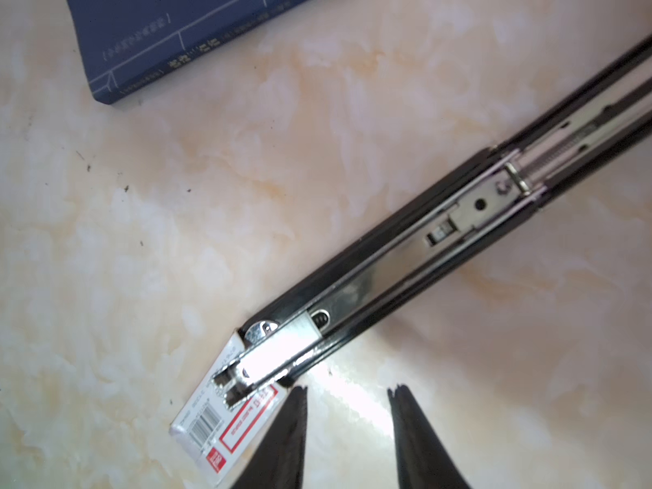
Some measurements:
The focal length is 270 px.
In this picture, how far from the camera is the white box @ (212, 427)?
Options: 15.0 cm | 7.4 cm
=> 15.0 cm
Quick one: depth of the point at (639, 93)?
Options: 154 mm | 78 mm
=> 78 mm
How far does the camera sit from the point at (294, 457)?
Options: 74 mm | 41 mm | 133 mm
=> 74 mm
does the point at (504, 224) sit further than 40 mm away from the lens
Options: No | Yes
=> Yes
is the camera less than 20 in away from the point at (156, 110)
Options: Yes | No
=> Yes
